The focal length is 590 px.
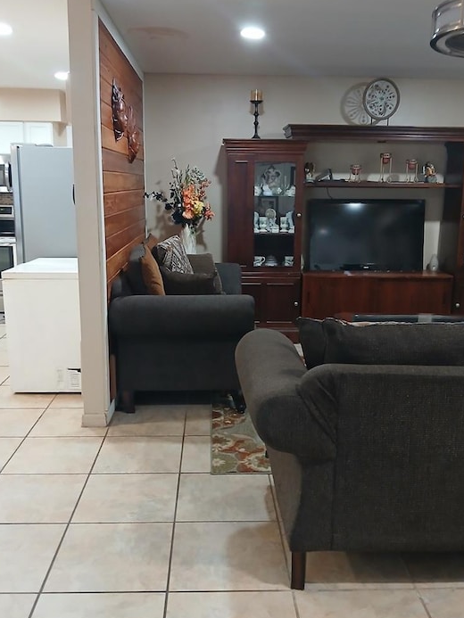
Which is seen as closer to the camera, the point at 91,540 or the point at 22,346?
the point at 91,540

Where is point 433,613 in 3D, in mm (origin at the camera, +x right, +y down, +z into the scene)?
(658, 997, 1905)

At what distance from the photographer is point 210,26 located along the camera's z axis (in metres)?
3.66

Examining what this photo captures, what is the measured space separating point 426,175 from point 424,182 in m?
0.09

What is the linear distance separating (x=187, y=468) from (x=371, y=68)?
3.69 meters

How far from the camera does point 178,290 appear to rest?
362 cm

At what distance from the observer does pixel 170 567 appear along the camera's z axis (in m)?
2.13

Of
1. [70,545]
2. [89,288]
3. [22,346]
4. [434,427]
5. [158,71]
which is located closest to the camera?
[434,427]

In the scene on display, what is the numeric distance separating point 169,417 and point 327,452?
1.82m

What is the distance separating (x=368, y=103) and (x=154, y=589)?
4495 mm

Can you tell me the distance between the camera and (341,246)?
213 inches

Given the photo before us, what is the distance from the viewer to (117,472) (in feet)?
9.33

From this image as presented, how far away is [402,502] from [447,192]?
13.8 feet

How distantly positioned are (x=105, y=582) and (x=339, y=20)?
3.26 meters

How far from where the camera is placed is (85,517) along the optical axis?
2.46 m

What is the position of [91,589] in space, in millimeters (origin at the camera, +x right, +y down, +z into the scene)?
(-483, 964, 2019)

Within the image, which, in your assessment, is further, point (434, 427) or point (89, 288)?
point (89, 288)

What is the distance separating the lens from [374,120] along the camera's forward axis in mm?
5267

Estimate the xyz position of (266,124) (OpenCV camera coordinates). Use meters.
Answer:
(0.31, -1.69, 5.37)

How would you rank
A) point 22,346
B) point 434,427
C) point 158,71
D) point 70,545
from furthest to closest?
point 158,71
point 22,346
point 70,545
point 434,427

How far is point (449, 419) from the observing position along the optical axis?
6.06 ft

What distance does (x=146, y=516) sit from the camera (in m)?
2.46

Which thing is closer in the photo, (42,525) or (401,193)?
(42,525)
